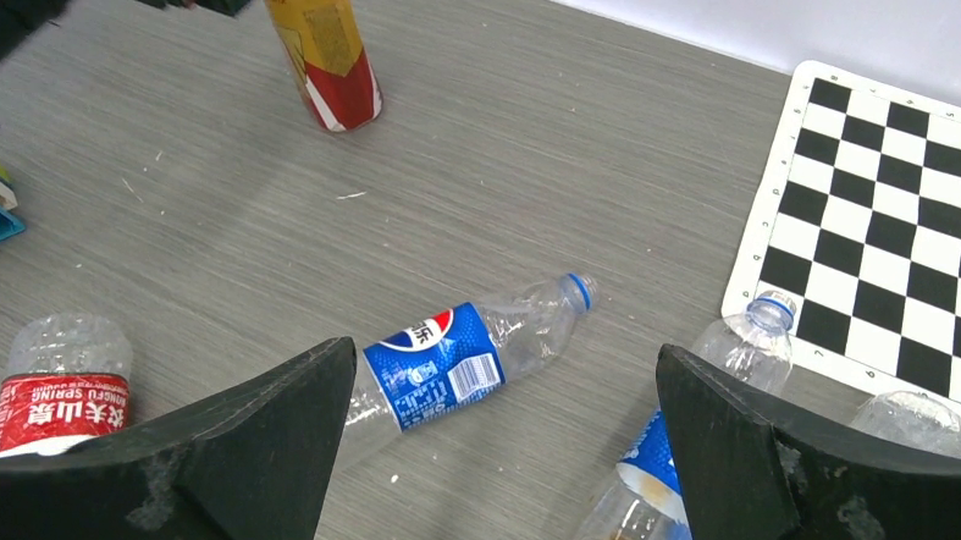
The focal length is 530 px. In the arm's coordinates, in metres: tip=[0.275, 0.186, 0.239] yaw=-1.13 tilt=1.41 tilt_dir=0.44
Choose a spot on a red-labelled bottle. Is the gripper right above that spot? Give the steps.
Red-labelled bottle: at (61, 408)
Spot straight below the gripper: (508, 496)
Error right in the image ~ -0.265 m
Error up in the image ~ 0.038 m
Image right, in the arm's axes = (cos(yaw), sin(yaw)) = (cos(-1.13), sin(-1.13)) = (0.427, -0.904)
Image up, in the arm's axes = (-sin(yaw), cos(yaw)) = (0.904, 0.427)
Move = error right * image right + error up * image up = -0.265 * (0.427, -0.904) + 0.038 * (0.904, 0.427) = (-0.079, 0.256) m
New position = tip + move = (0.275, 0.186) + (-0.079, 0.256) = (0.196, 0.442) m
Distance to move = sqrt((-0.079)**2 + 0.256**2) = 0.268 m
Lined up (within 0.02 m)? 0.268 >= 0.02, so no
